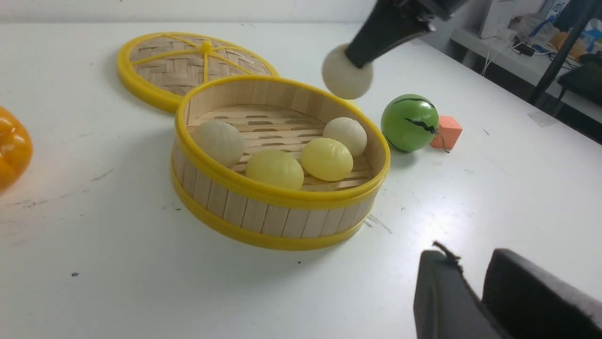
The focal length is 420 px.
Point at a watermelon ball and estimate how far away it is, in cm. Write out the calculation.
Location: (410, 117)
Edge pixels: (390, 102), (429, 142)
Span in pixels = √((429 − 390)² + (142 − 102)²) = 56 px
Real span ≈ 7.4 cm
Depth = focal length × real span ÷ span in pixels = 420 × 7.4 ÷ 56 = 55.5 cm
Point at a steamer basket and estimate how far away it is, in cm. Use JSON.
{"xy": [279, 109], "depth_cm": 53.1}
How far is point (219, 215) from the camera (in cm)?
37.7
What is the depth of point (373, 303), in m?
0.365
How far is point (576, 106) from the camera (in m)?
1.159
